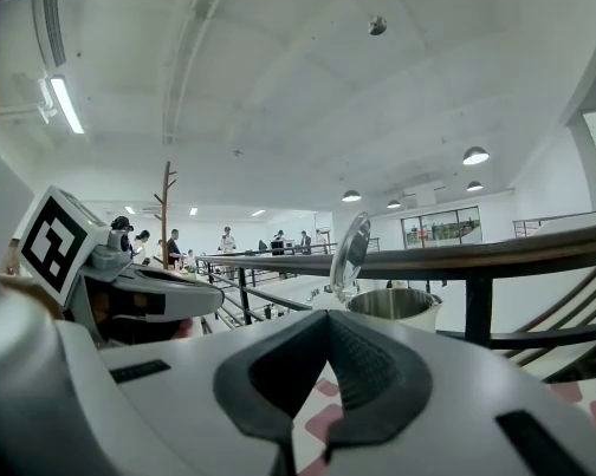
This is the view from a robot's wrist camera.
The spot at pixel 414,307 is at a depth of 0.23 m.
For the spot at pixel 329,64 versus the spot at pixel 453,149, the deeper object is the spot at pixel 453,149.
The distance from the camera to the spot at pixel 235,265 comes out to 1.41 m.
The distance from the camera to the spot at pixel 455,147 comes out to 3.09 m.
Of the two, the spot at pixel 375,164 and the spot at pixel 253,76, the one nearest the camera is the spot at pixel 253,76.
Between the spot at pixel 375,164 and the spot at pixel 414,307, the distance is 5.25 m.
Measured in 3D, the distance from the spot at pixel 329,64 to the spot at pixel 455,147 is 3.75 m.
